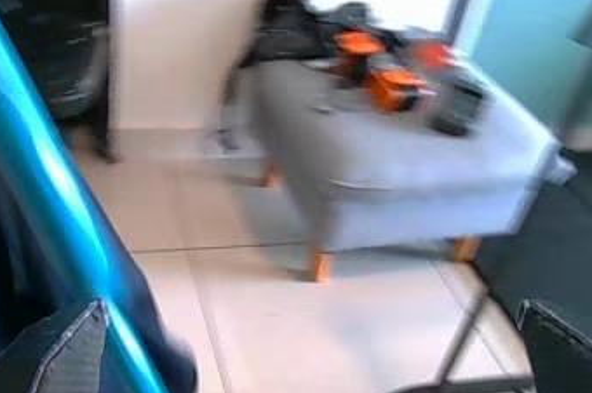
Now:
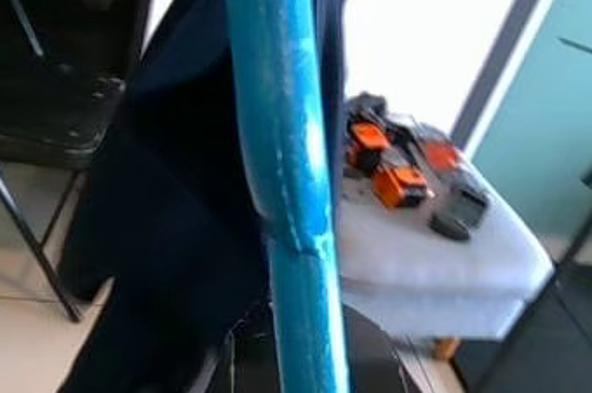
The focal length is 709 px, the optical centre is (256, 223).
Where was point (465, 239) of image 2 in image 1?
[466, 133]
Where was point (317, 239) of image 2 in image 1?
moved
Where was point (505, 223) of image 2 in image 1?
[506, 112]
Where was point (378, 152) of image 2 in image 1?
[365, 58]
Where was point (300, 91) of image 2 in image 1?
moved
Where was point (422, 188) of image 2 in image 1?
[417, 88]
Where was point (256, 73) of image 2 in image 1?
moved
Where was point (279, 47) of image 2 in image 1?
moved
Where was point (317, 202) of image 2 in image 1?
moved
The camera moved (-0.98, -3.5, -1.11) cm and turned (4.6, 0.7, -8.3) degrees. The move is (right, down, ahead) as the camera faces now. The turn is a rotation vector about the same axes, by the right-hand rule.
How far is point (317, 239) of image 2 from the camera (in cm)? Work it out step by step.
Match in image 1: it moved, so can't triangulate
Estimated depth ≈ 6.2 cm
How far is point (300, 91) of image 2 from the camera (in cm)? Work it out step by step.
Match in image 1: it moved, so can't triangulate
Estimated depth ≈ 6.1 cm
